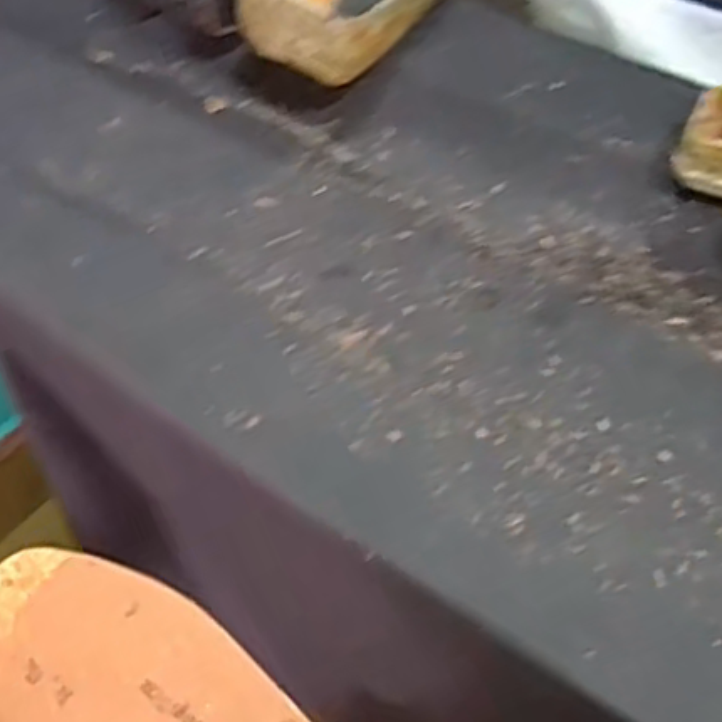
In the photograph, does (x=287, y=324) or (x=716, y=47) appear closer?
(x=287, y=324)

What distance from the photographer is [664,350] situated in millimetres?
624

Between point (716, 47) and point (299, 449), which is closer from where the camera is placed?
point (299, 449)

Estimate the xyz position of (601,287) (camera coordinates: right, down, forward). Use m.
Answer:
(0.156, -0.049, 0.680)

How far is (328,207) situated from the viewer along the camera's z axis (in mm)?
677

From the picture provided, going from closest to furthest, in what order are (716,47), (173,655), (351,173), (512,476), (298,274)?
(173,655)
(512,476)
(298,274)
(351,173)
(716,47)

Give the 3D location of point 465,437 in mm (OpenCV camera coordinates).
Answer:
(57, 44, 579)

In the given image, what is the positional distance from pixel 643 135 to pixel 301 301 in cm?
32.3

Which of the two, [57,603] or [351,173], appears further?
[351,173]

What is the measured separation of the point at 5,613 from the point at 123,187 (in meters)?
0.40

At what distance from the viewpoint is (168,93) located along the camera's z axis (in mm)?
776

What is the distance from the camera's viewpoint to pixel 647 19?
3.040ft

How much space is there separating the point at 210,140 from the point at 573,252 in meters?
0.28

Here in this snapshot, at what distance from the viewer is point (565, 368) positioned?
1.986 ft

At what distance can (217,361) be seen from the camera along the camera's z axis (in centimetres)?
59.5

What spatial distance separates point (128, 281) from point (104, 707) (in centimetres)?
33.9

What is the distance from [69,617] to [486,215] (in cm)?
45.9

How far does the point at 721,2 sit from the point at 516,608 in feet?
2.00

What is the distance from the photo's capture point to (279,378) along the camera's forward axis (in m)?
0.59

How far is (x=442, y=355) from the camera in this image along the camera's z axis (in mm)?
609

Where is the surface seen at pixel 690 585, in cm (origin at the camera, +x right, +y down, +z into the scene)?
(16.4, 11.5, 53.3)

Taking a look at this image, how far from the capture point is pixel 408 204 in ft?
2.35

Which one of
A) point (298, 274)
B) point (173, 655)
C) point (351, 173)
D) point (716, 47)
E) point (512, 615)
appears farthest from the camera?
point (716, 47)
